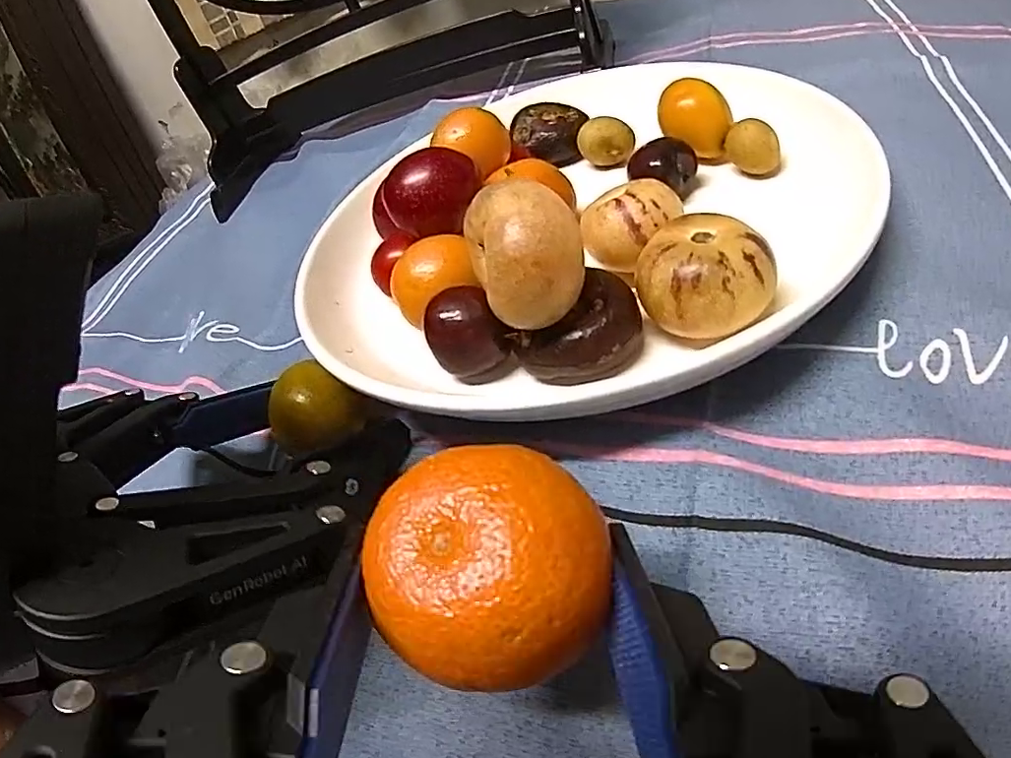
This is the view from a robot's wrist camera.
Q: distance between the orange at [487, 568] and the cloth at [943, 632]? Answer in a sentence.
Between the orange at [487, 568] and the cloth at [943, 632], the distance is 10.9 centimetres.

narrower than 3 centimetres, the orange at [487, 568]? True or false?
False

